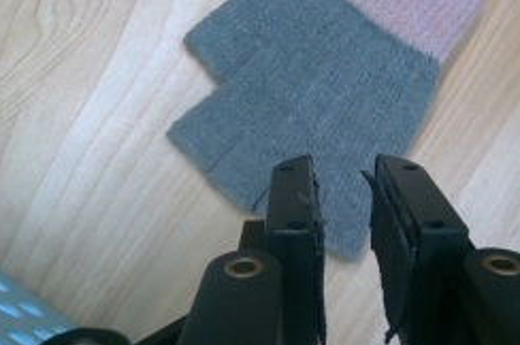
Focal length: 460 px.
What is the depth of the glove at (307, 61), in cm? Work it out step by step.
Physical size ~ 10.3 cm
Edges: (213, 15), (422, 117)
Size in pixels = sqrt((422 - 213)**2 + (117 - 15)**2) = 233 px
Distance from the camera = focal length * physical size / size in pixels = 460 * 10.3 / 233 = 20.3 cm
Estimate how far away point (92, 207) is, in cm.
19.0
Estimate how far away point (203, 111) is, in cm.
19.9
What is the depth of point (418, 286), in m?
0.082
